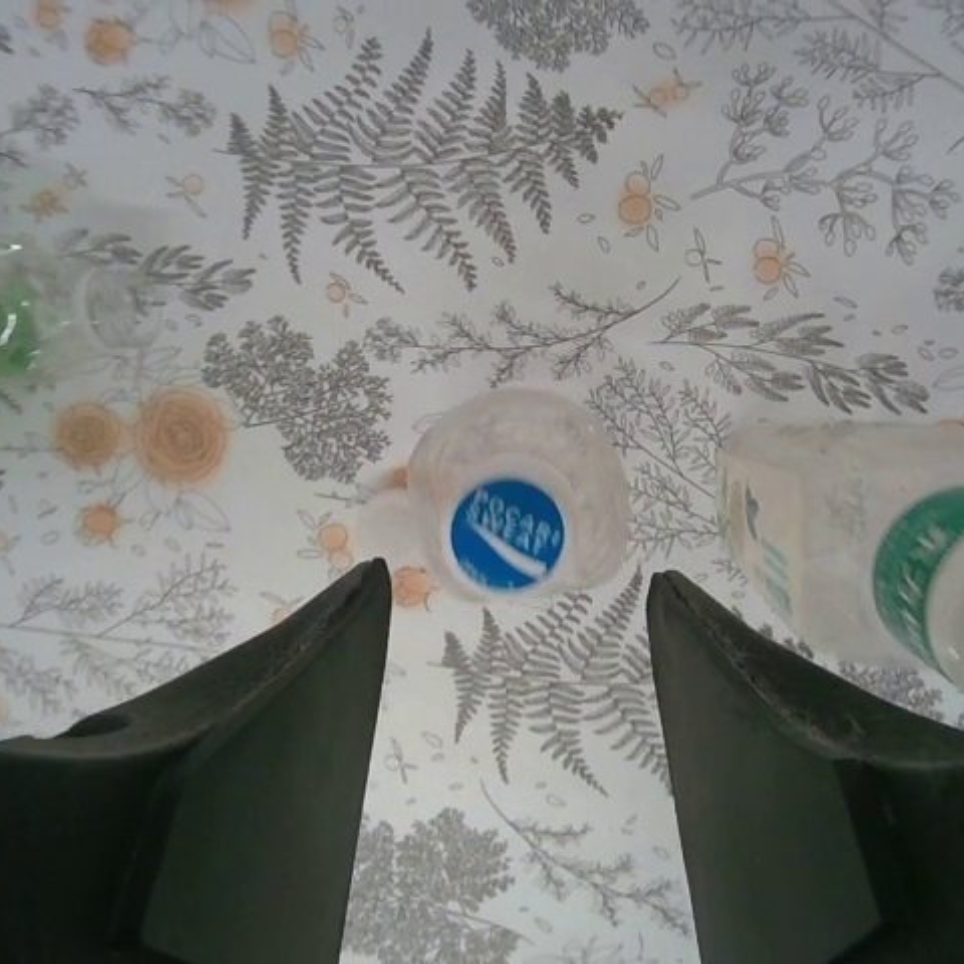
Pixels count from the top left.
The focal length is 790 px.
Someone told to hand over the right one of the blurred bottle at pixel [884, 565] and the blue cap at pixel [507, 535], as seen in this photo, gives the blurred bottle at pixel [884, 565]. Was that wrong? no
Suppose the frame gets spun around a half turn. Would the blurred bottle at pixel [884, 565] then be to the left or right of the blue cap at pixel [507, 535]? left
